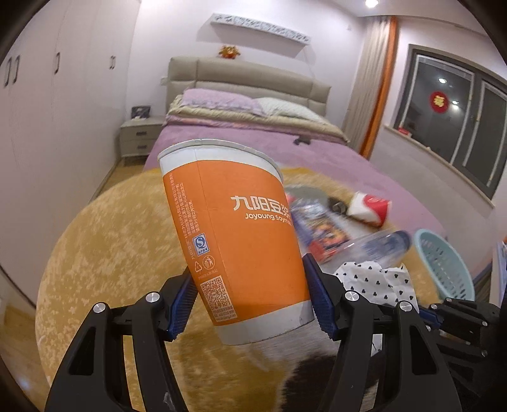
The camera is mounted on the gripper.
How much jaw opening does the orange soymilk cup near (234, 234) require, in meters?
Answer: Around 0.062 m
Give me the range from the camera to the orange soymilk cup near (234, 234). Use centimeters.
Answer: Around 9.0 cm
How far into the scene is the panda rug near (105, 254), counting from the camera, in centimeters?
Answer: Around 16.8 cm
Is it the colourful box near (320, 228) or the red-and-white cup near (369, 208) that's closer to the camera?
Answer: The colourful box
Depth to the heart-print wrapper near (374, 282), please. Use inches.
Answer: Around 4.8 in
